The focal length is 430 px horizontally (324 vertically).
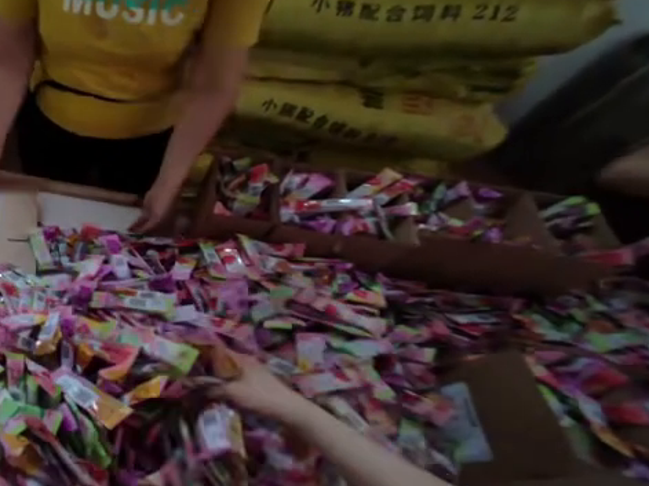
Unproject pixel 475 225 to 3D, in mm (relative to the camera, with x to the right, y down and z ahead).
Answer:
(207, -32, 938)

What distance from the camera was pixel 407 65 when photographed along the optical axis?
160.1 centimetres

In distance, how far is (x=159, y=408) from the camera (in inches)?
17.52

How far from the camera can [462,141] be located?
6.117 feet

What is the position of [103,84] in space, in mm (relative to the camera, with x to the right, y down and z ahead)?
(-333, -373, 714)

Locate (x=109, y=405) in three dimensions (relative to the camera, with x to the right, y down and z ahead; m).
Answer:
(-0.176, 0.208, 0.376)

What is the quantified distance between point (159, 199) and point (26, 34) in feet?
1.381

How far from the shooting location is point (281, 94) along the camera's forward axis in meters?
1.482

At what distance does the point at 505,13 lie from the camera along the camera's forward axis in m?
1.463

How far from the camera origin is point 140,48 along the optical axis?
669mm

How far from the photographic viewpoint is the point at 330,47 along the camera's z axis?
1400mm

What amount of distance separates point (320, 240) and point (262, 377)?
1.312ft

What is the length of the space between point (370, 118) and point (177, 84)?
1.002 meters

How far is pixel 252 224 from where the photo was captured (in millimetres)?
789

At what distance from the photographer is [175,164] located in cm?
77.6

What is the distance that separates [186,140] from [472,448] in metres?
0.704
